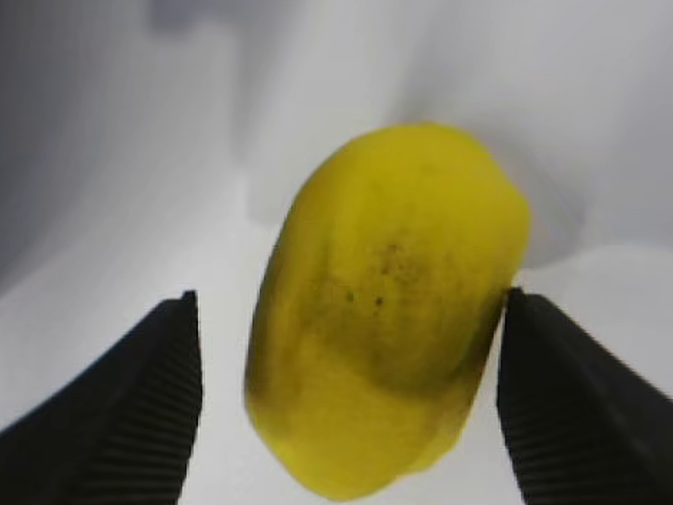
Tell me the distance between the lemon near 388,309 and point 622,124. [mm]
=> 72 millimeters
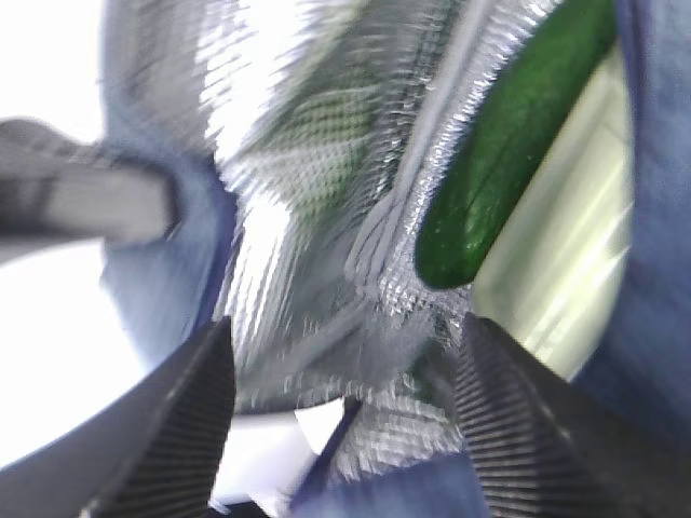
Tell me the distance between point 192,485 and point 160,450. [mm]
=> 20 millimeters
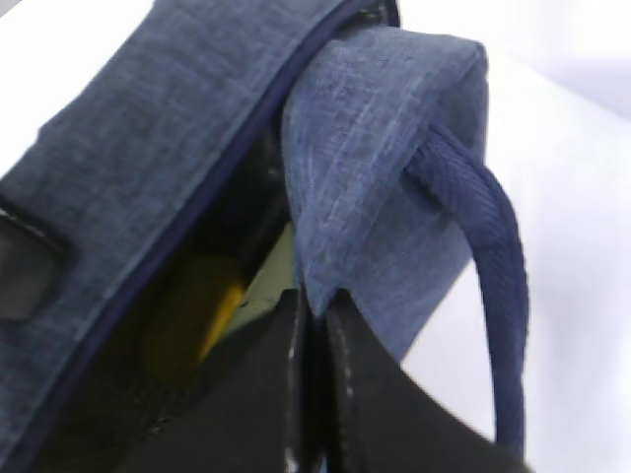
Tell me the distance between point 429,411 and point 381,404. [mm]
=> 7 millimeters
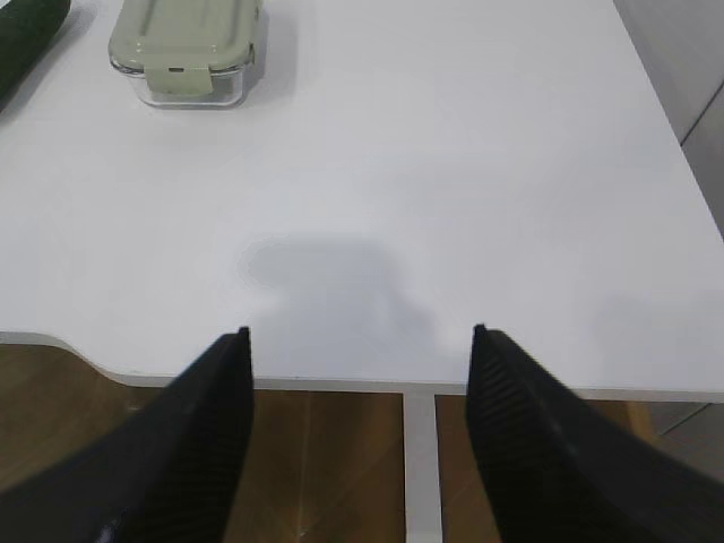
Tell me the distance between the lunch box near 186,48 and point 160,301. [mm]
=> 187 millimeters
